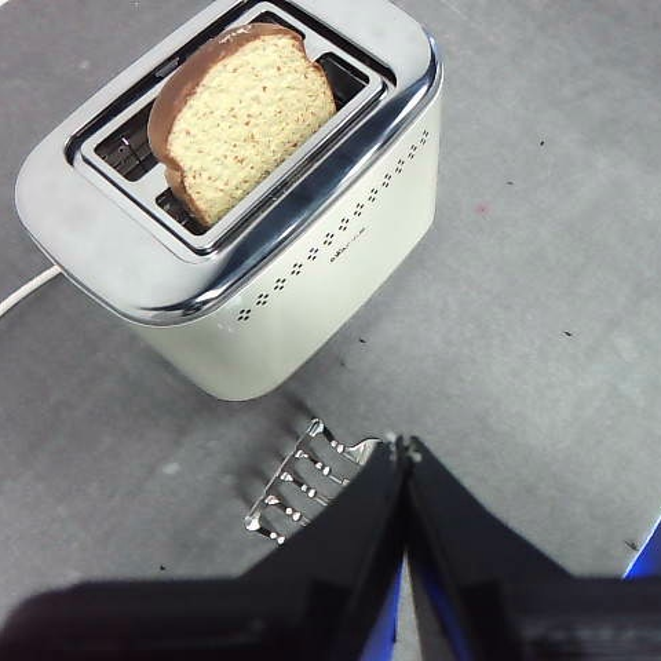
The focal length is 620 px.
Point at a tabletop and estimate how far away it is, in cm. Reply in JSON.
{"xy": [614, 276], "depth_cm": 52.6}
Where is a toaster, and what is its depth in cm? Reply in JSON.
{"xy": [249, 207], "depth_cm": 34.5}
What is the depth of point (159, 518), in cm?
46.0
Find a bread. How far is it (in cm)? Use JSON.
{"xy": [245, 116], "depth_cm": 33.6}
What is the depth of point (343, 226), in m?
0.383
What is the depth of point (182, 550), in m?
0.451
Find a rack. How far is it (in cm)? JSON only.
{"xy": [309, 479], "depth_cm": 46.7}
